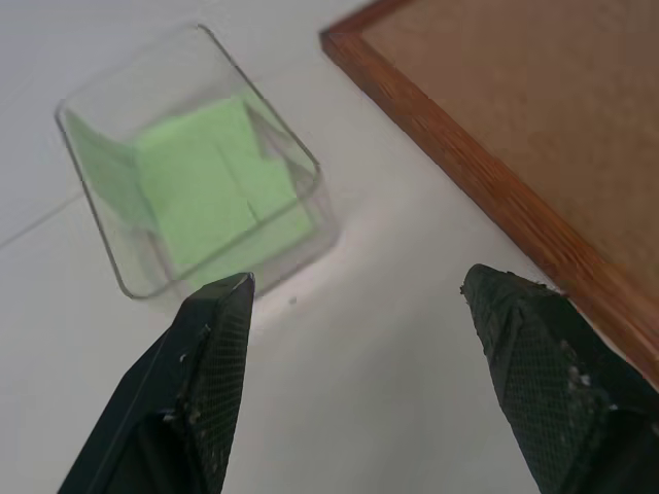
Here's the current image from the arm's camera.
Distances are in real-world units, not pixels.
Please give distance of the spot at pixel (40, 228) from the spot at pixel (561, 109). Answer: My estimate is 35 centimetres.
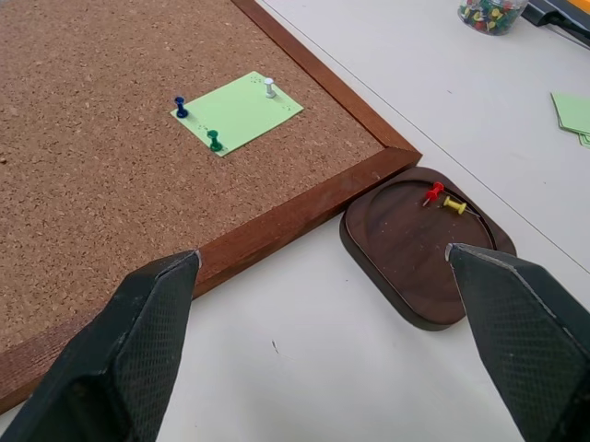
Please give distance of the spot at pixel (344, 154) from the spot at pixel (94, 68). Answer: My estimate is 18 centimetres.
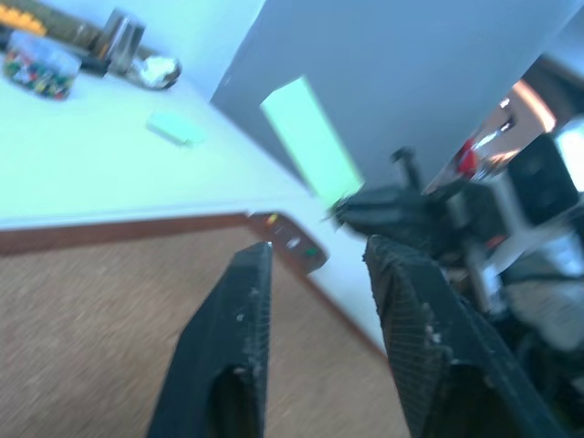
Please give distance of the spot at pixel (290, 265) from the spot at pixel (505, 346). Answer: My estimate is 30 centimetres.
